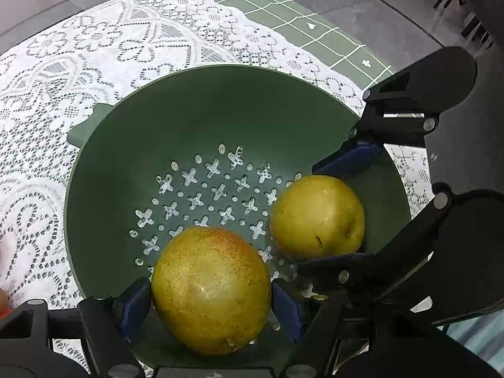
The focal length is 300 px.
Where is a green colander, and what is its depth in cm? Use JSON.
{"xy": [232, 112], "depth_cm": 21.8}
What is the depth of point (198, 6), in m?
0.359
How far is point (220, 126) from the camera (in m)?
0.229
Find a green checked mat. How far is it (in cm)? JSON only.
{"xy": [293, 19], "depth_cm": 36.5}
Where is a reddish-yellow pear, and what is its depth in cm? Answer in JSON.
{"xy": [211, 289], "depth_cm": 12.7}
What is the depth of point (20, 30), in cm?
95.8
